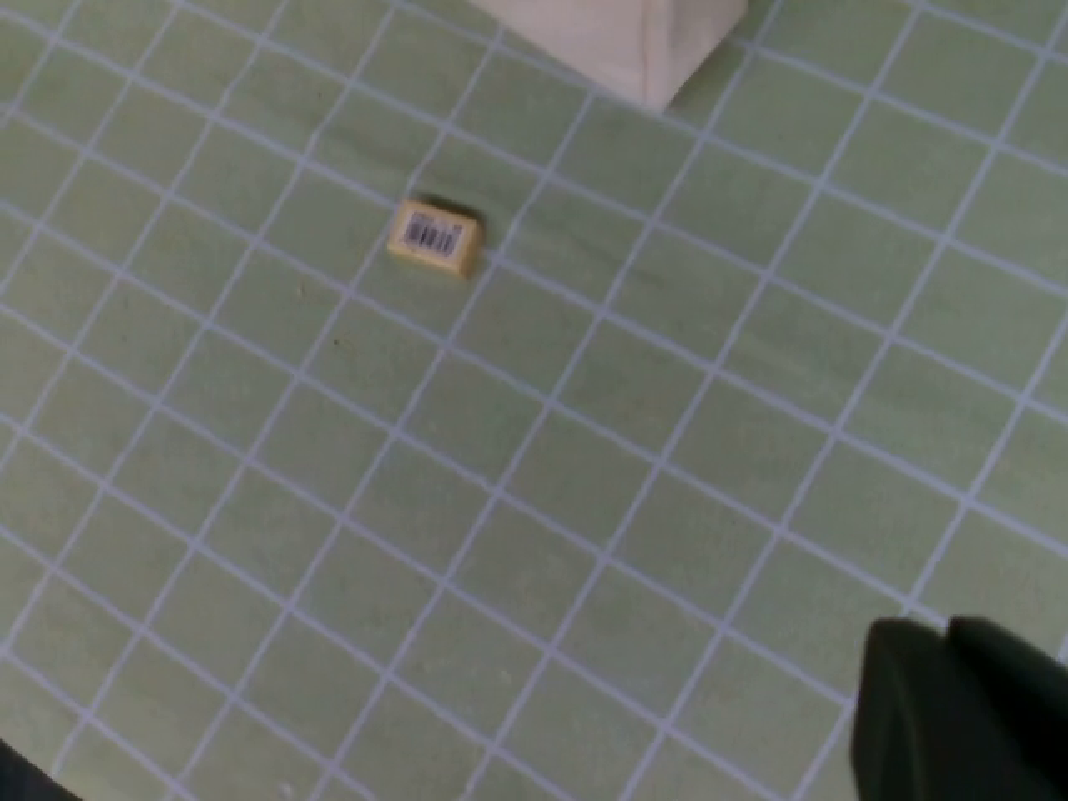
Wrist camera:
Q1. Is the width of the eraser above 5 cm?
A1. No.

Q2. depth from camera for the eraser
A2. ~41.5 cm.

Q3. Quick question, how long is the eraser?
A3. ~3.8 cm.

